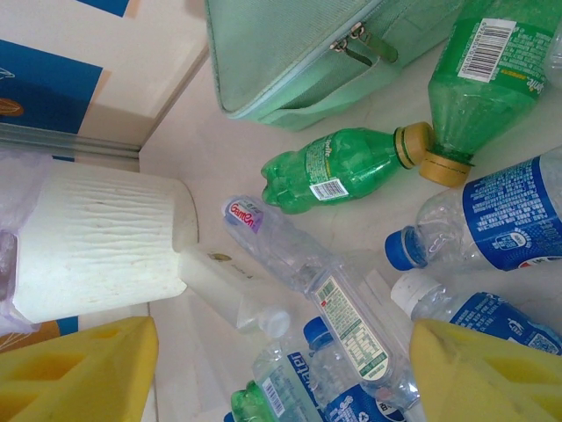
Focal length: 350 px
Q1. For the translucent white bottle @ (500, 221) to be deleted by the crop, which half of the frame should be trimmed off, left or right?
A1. Right

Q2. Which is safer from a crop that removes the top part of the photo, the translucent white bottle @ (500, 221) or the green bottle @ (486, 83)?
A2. The translucent white bottle

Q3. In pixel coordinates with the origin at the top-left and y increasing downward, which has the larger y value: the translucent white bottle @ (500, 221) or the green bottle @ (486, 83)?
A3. The translucent white bottle

